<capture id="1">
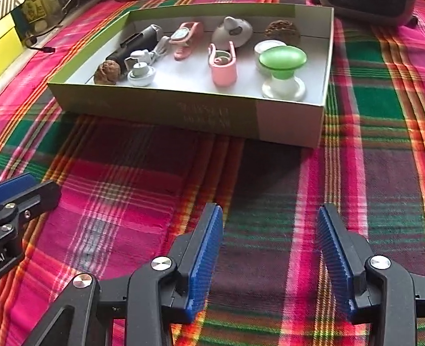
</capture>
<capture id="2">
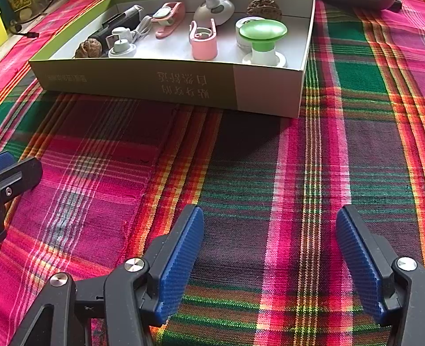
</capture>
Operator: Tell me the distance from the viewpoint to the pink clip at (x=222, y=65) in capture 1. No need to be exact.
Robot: Around 0.20 meters
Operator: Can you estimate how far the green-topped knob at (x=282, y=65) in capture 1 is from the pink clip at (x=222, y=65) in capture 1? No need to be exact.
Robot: Around 0.05 meters
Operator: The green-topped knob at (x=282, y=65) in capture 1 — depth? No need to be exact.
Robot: Around 0.16 meters
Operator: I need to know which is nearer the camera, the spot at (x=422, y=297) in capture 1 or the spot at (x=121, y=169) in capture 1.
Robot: The spot at (x=422, y=297) in capture 1
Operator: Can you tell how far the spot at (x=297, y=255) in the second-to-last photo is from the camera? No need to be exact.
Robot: Around 0.13 meters
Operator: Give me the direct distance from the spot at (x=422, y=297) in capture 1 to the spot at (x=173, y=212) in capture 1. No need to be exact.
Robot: Around 0.13 meters
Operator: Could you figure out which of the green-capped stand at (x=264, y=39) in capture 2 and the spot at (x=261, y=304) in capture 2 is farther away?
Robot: The green-capped stand at (x=264, y=39) in capture 2
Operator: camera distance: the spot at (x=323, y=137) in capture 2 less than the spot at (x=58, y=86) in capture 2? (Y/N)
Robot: Y
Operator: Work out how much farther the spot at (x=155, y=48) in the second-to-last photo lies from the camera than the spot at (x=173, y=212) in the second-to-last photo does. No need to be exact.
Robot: Around 0.10 meters
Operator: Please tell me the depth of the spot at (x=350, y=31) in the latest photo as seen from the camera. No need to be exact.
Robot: Around 0.21 meters
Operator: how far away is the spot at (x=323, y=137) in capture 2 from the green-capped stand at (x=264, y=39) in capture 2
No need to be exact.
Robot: Around 0.07 meters
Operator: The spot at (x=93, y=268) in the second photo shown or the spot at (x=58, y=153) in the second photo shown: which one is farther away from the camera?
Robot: The spot at (x=58, y=153) in the second photo shown
